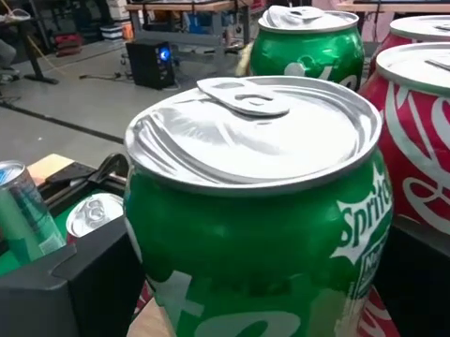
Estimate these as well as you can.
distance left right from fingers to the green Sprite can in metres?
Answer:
left: 0.006 m
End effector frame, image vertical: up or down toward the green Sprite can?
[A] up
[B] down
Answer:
[A]
